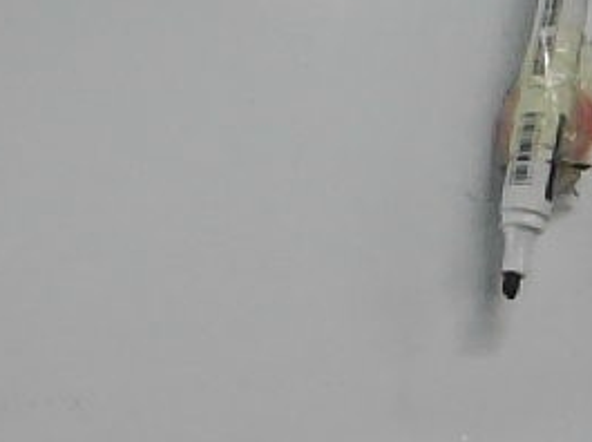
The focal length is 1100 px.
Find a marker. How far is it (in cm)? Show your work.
Position in the image: (548, 114)
Edge pixels: (512, 88), (588, 94)
Size in pixels = sqrt((588 - 512)^2 + (94 - 88)^2) = 76 px
Real size: about 2.3 cm
Distance from the camera = focal length * real size / size in pixels = 1100 * 2.3 / 76 = 33.3 cm
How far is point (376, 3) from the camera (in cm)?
37.1
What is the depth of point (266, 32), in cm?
37.0
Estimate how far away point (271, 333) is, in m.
0.340
